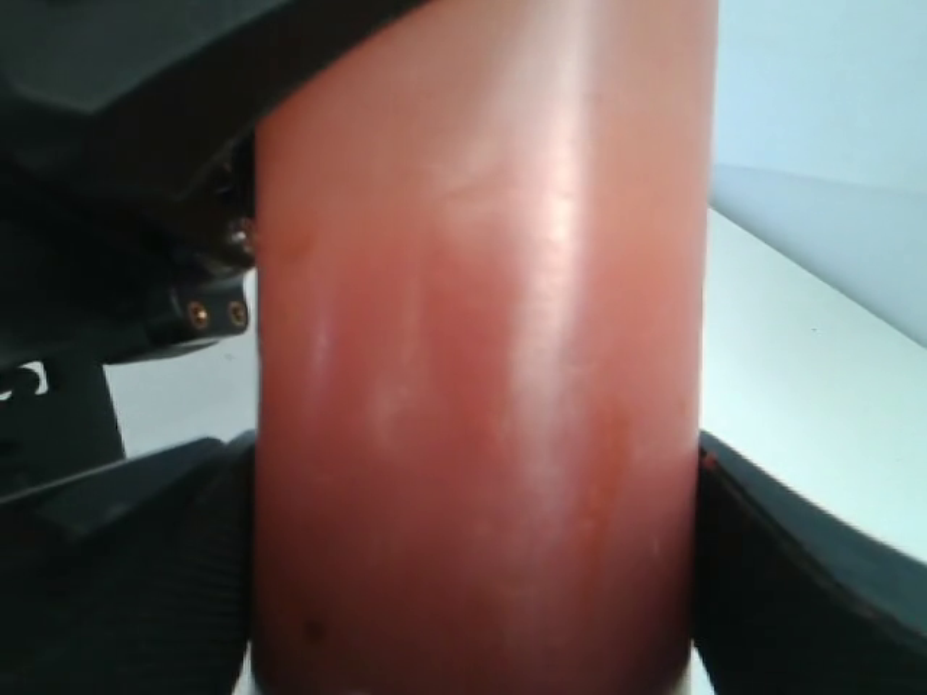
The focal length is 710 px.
Q: How do I get my jaws over to the bottle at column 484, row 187? Need all three directions. Give it in centimeters. No need to be exact. Write numbers in words.
A: zero centimetres right / six centimetres up / two centimetres back
